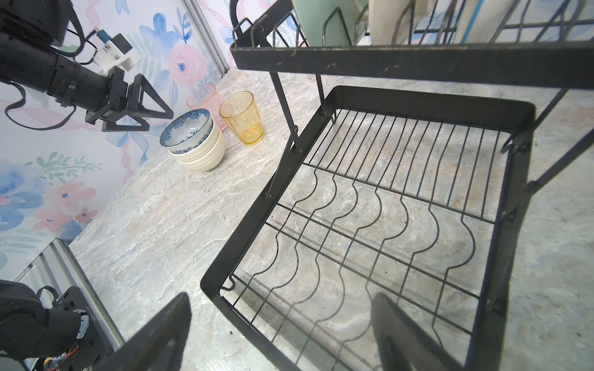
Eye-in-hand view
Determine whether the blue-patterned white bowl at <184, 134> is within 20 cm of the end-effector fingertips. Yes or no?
No.

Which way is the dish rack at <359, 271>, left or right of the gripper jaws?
Right.

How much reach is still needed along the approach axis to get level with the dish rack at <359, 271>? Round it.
Approx. 14 cm.

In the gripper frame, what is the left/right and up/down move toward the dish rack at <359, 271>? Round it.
Right by 11 cm; down by 14 cm.

